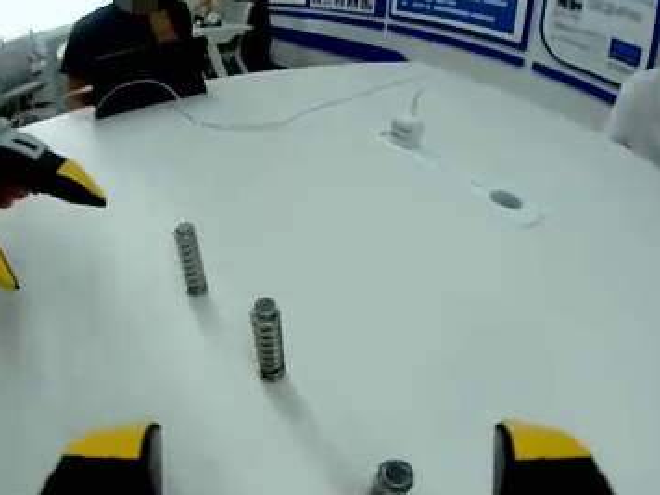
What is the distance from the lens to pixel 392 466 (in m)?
0.129

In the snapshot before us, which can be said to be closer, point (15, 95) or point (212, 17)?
point (212, 17)

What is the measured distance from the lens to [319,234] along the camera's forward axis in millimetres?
345

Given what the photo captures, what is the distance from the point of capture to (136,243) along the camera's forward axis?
0.320 meters

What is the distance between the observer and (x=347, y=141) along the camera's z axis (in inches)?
20.54

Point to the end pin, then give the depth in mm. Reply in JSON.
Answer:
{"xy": [388, 490], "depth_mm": 126}

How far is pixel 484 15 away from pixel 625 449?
2463mm

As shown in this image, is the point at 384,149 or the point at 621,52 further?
the point at 621,52

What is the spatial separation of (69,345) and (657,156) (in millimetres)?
1347

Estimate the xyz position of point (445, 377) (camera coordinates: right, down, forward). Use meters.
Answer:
(0.073, 0.082, 0.229)

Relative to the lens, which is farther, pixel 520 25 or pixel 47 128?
pixel 520 25

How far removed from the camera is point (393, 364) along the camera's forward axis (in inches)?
9.34

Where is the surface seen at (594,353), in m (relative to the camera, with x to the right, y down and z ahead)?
(0.203, 0.082, 0.242)

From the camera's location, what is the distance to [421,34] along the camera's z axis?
241.2 centimetres

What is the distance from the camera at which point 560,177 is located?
49.9 cm

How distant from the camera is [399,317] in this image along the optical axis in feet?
0.885

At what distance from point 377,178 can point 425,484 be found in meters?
0.333

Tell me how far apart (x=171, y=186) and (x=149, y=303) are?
0.599 feet
